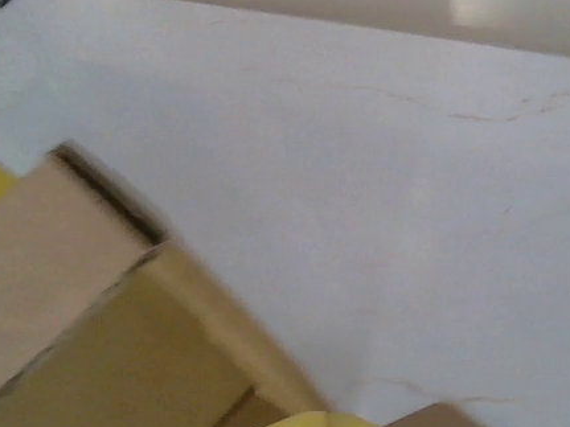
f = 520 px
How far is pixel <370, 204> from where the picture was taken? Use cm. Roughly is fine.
30 cm
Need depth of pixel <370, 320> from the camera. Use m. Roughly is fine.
0.25 m
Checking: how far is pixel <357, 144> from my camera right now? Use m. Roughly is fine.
0.33 m
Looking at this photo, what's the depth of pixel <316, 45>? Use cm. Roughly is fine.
41 cm
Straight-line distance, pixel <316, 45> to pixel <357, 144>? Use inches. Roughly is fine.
5 in
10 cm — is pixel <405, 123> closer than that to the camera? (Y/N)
N
